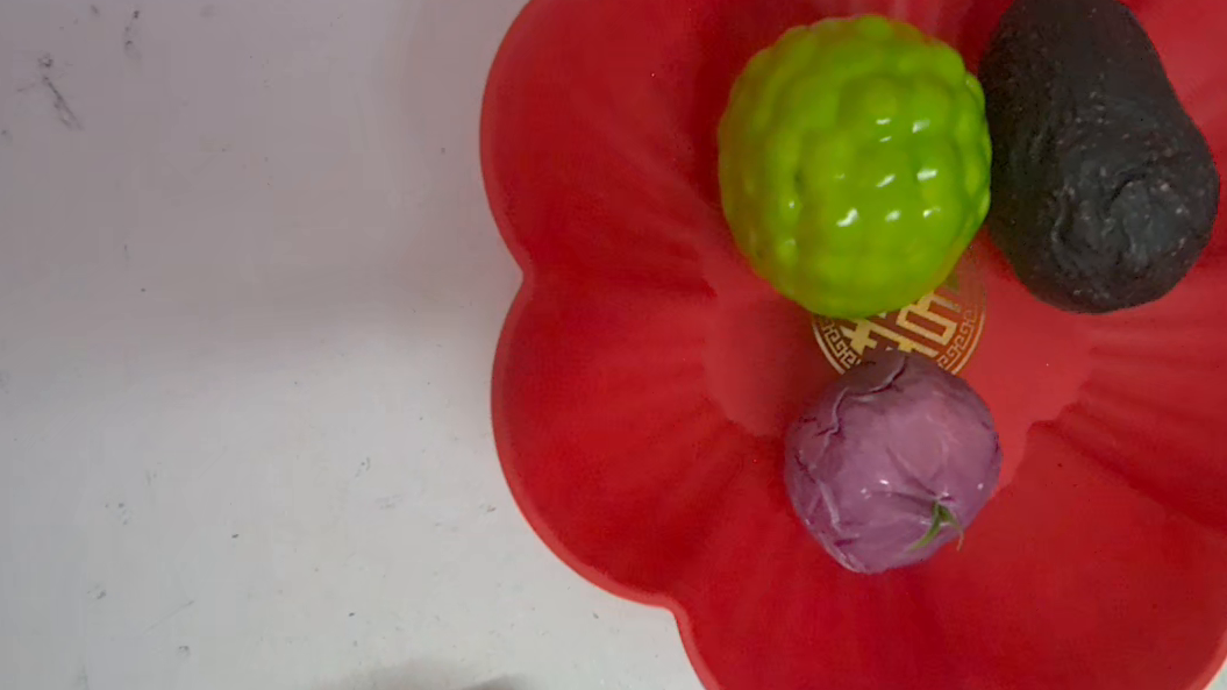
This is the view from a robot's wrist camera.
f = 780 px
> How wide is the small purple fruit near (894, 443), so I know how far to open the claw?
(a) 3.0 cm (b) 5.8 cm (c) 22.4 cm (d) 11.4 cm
(b) 5.8 cm
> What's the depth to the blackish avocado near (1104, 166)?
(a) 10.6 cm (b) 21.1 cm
(b) 21.1 cm
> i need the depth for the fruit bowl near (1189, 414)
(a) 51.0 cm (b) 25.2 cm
(b) 25.2 cm
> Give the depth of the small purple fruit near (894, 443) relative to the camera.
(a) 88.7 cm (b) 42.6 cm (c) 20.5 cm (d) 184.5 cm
(c) 20.5 cm
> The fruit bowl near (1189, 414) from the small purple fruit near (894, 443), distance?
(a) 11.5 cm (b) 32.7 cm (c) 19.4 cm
(a) 11.5 cm
